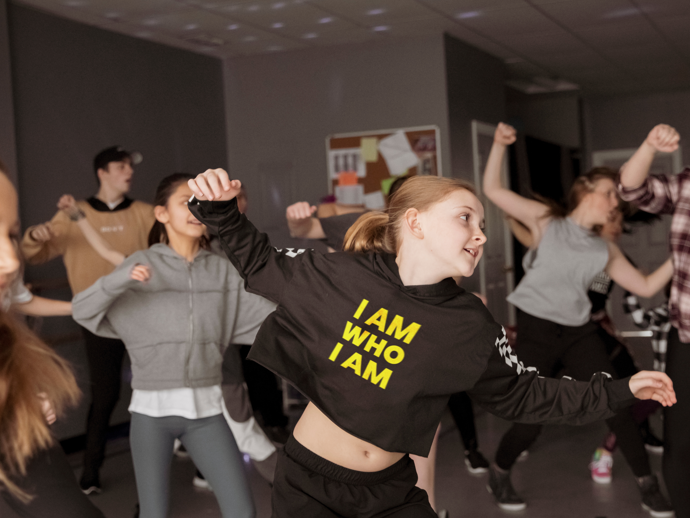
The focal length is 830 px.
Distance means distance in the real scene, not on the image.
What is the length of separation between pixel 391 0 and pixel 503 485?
315 centimetres

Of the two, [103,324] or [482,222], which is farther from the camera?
[103,324]

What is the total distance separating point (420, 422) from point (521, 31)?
202 inches

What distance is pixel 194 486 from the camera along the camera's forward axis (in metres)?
4.45

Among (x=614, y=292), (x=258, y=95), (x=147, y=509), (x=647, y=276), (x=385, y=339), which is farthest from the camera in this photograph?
(x=614, y=292)

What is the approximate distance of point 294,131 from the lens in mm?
6985

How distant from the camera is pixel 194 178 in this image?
222cm

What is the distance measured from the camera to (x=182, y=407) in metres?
2.60

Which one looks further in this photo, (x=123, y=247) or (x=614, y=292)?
(x=614, y=292)

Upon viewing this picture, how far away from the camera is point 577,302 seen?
3765 millimetres

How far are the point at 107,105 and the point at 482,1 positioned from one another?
2.72 meters

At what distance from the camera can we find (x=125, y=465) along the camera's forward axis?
4.93 metres

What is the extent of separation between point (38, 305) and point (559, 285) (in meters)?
2.24

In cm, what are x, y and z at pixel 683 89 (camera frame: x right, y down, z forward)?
(414, -207, 997)

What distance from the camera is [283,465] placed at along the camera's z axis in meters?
2.02

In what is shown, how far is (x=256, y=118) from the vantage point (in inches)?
280

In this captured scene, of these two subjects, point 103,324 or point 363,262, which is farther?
point 103,324

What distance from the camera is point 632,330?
10212 mm

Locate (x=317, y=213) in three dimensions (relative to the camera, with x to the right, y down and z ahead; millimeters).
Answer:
(-133, -219, 4013)

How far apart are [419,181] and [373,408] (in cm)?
59

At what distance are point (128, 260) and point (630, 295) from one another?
116 inches

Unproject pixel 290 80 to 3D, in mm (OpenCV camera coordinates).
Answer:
(-459, -1496, 6944)

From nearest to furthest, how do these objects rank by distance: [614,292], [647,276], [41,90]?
[647,276] → [41,90] → [614,292]
